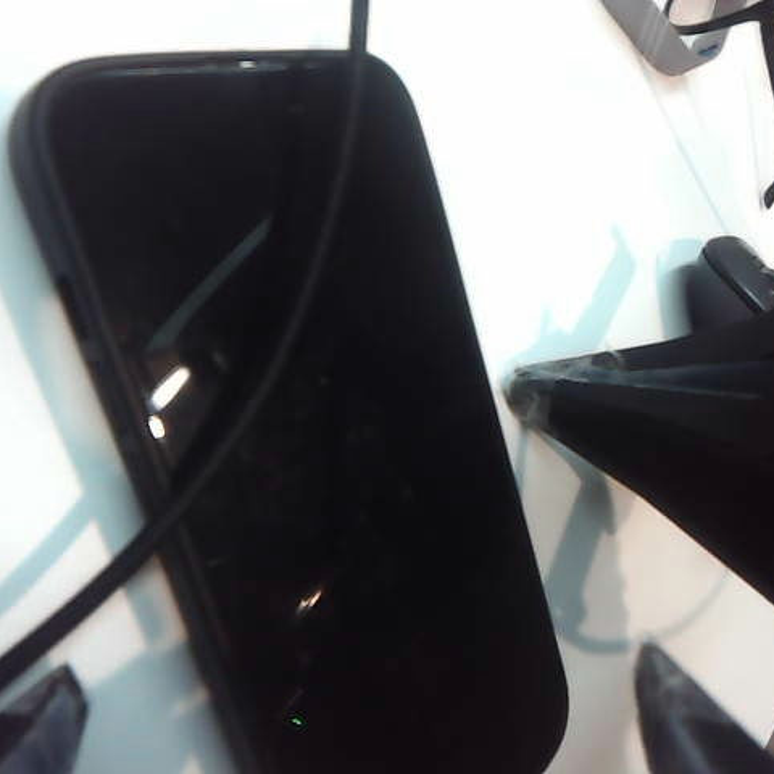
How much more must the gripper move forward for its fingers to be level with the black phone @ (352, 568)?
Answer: 3.8 centimeters
